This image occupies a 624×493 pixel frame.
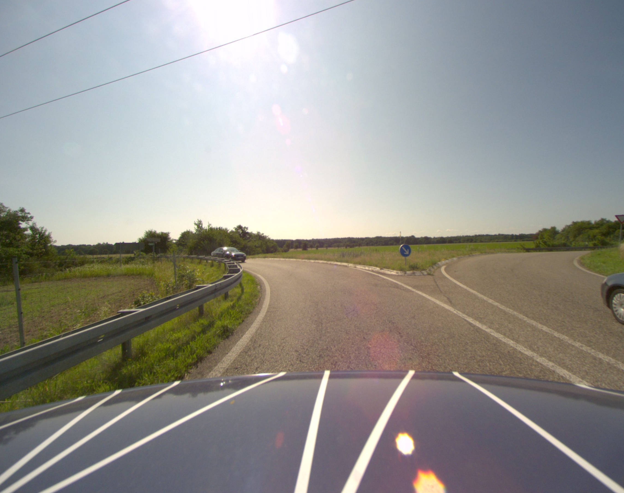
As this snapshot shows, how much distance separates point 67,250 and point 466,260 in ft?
117

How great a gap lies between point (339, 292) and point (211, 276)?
972 centimetres

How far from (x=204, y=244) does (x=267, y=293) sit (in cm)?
4738

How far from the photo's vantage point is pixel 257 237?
80385 millimetres

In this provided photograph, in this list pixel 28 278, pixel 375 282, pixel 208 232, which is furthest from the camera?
pixel 208 232

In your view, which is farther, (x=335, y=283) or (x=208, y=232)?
(x=208, y=232)

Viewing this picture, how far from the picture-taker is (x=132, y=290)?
50.3 feet

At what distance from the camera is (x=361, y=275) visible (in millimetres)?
11442

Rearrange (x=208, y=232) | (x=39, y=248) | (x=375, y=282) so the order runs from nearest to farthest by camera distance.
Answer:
1. (x=375, y=282)
2. (x=39, y=248)
3. (x=208, y=232)

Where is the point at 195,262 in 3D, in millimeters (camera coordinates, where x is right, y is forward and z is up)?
(-9867, 22171, -1337)

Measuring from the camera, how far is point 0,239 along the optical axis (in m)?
21.5

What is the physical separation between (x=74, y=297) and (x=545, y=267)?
2484 cm

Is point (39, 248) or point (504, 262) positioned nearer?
point (504, 262)

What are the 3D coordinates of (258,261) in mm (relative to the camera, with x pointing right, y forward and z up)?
(-4978, 24217, -1414)

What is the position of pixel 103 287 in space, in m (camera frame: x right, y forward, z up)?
(-13.10, 16.78, -2.60)

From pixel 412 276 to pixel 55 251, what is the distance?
33.7 meters

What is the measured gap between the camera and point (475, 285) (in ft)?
26.9

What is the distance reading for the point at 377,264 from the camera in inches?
515

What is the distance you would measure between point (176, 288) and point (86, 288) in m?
10.3

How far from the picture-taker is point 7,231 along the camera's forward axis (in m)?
20.3

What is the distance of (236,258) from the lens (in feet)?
72.6

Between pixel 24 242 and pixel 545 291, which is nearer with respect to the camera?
pixel 545 291

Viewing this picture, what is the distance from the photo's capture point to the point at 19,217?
21413 mm
